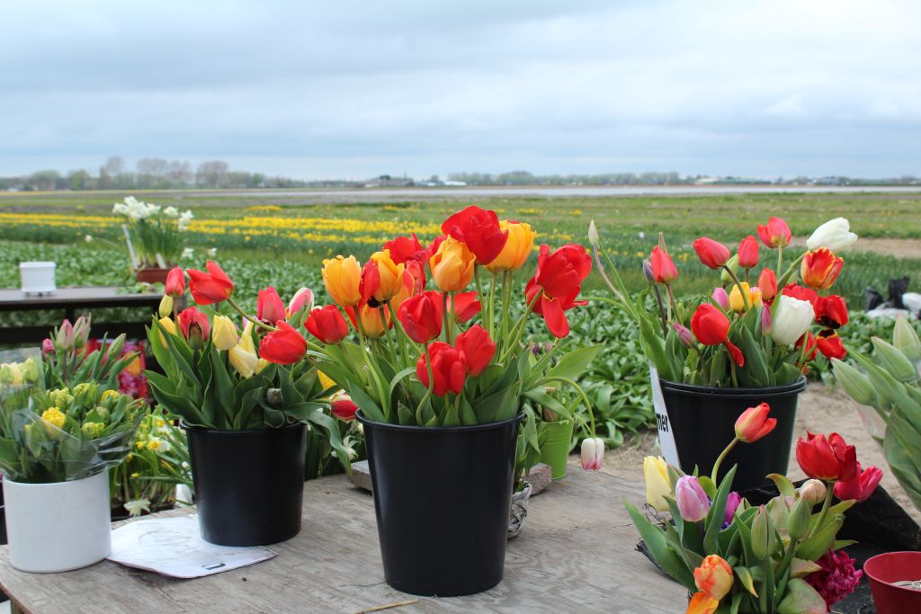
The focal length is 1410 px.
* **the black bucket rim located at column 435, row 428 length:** 0.7 feet.
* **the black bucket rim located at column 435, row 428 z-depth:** 6.3 feet.
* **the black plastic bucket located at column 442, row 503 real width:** 0.8 feet.
